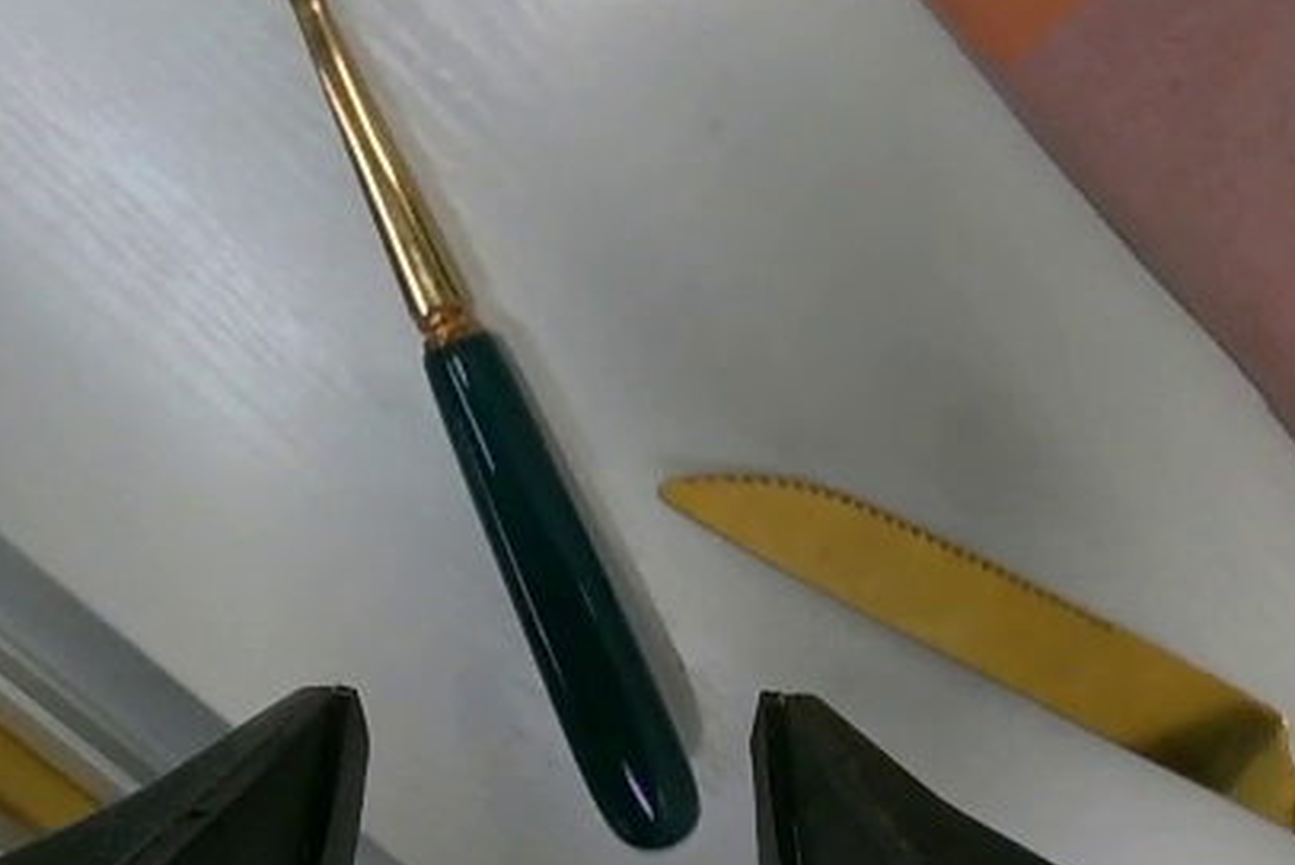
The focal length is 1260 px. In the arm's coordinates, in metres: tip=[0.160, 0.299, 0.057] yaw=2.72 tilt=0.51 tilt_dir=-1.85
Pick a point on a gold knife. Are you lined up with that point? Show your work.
Gold knife: at (1066, 659)
Going straight down, the gripper lands at: (584, 604)
Gap right in the image ≈ 0.073 m
Gap up in the image ≈ -0.010 m
Image right, in the arm's axes = (cos(yaw), sin(yaw)) = (cos(2.72), sin(2.72)) = (-0.912, 0.409)
Image up, in the arm's axes = (-sin(yaw), cos(yaw)) = (-0.409, -0.912)
Move = gap right × image right + gap up × image up = 0.073 × (-0.912, 0.409) + (-0.010) × (-0.409, -0.912) = (-0.062, 0.039) m
Goal = tip + move = (0.160, 0.299) + (-0.062, 0.039) = (0.098, 0.338) m
Length of the move = √((-0.062)² + 0.039²) = 0.073 m
Lined up (within 0.02 m)? 0.073 ≥ 0.02, so no
